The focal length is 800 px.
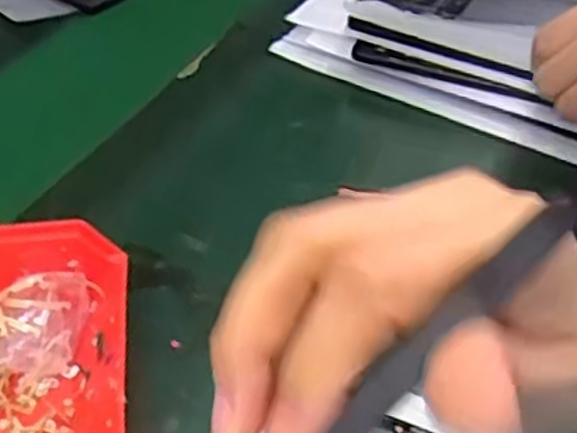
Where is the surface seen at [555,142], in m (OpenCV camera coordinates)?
(0.165, -0.046, 0.517)

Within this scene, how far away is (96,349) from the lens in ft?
1.231

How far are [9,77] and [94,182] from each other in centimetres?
18.4

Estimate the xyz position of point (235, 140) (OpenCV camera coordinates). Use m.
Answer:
(-0.034, -0.048, 0.515)

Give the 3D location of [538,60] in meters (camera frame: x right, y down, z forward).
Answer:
(0.149, -0.093, 0.499)

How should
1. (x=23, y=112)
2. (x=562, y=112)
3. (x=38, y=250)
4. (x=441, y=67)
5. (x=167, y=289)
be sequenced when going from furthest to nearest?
(x=23, y=112), (x=441, y=67), (x=562, y=112), (x=167, y=289), (x=38, y=250)

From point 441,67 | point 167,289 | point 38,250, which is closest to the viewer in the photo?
point 38,250

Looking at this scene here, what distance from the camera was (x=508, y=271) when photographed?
17.2cm

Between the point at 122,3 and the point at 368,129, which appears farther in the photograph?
the point at 122,3

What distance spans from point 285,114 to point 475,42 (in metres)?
0.130

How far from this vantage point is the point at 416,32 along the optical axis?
555 mm

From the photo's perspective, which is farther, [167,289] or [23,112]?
[23,112]

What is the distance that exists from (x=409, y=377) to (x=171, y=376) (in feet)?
0.784

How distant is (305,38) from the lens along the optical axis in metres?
0.590

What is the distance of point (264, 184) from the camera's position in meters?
0.489

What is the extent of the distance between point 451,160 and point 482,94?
0.152ft

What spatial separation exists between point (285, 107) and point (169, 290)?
0.559ft

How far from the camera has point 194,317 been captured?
0.420 meters

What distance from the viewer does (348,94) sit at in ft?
1.859

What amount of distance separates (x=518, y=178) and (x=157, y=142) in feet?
0.767

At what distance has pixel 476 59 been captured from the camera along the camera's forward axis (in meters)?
0.542

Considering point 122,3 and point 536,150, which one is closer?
point 536,150

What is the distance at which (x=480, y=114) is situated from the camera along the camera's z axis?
535 millimetres
